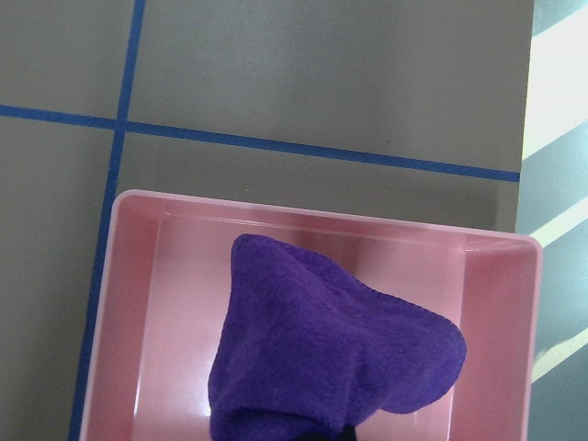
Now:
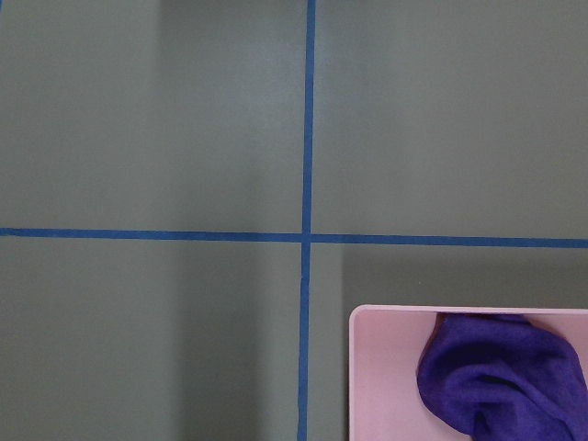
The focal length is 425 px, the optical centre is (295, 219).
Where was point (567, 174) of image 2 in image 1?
[422, 89]
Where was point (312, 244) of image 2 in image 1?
[127, 133]
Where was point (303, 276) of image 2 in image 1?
[112, 168]
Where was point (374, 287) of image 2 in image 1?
[192, 188]
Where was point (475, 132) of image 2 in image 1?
[331, 30]
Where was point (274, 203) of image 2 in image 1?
[87, 80]
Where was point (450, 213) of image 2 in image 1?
[289, 117]
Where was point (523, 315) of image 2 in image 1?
[348, 234]
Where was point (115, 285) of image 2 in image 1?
out of view
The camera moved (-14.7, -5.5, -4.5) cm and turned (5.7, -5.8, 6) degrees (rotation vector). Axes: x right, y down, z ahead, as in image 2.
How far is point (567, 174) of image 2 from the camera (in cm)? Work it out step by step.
Match in image 1: (422, 89)
Lens distortion: small
Without the rotation = (422, 89) rotated by (-5.7, 5.8, -6) degrees = (454, 116)
Parallax in x = 454 − 567 = -113 px
Pixels from centre = 454 − 295 = 159 px
Depth = (focal length × move right − pixels from centre × move ahead) / parallax = (425 × (-14.7) − 159 × (-4.5)) / (-113) = (-6247.5 − (-715.5)) / (-113) = -5532 / (-113) = 49.0 cm
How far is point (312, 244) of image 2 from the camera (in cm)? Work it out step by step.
Match in image 1: (127, 133)
Lens distortion: small
Without the rotation = (127, 133) rotated by (-5.7, 5.8, -6) degrees = (171, 193)
Parallax in x = 171 − 312 = -141 px
Pixels from centre = 171 − 295 = -124 px
Depth = (focal length × move right − pixels from centre × move ahead) / parallax = (425 × (-14.7) − (-124) × (-4.5)) / (-141) = (-6247.5 − 558) / (-141) = -6805.5 / (-141) = 48.3 cm
